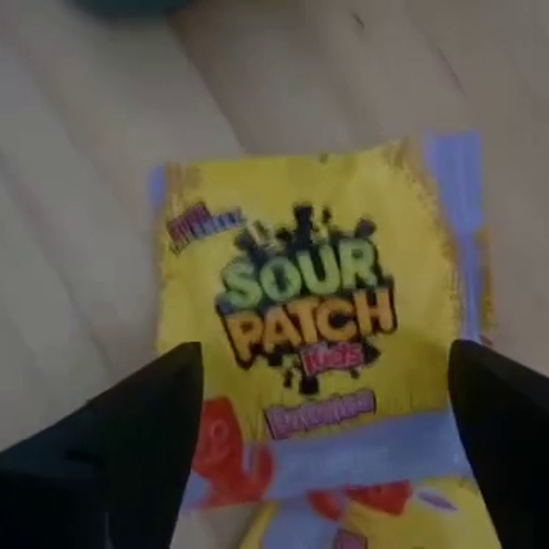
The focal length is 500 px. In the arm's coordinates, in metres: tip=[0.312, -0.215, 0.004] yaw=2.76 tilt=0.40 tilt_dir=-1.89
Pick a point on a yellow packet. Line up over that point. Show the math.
Yellow packet: pixel (319, 330)
Going straight down, the gripper lands at: (317, 361)
Offset right in the image ~ 0.000 m
Offset up in the image ~ 0.008 m
Image right, in the arm's axes = (cos(yaw), sin(yaw)) = (cos(2.76), sin(2.76)) = (-0.928, 0.372)
Image up, in the arm's axes = (-sin(yaw), cos(yaw)) = (-0.372, -0.928)
Move = offset right * image right + offset up * image up = 0.000 * (-0.928, 0.372) + 0.008 * (-0.372, -0.928) = (-0.003, -0.007) m
Goal = tip + move = (0.312, -0.215) + (-0.003, -0.007) = (0.309, -0.222) m
Distance to move = sqrt((-0.003)**2 + (-0.007)**2) = 0.008 m
Lined up to begin with (within 0.02 m)? 0.008 < 0.02, so yes
